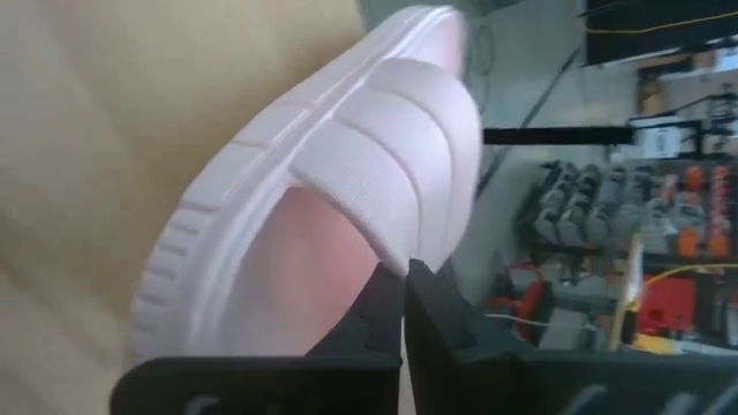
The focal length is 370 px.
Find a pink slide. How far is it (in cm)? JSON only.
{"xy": [331, 194], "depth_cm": 9.5}
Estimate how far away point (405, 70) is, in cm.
13.4
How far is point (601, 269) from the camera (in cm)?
268.8
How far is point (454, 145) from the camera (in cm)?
12.8
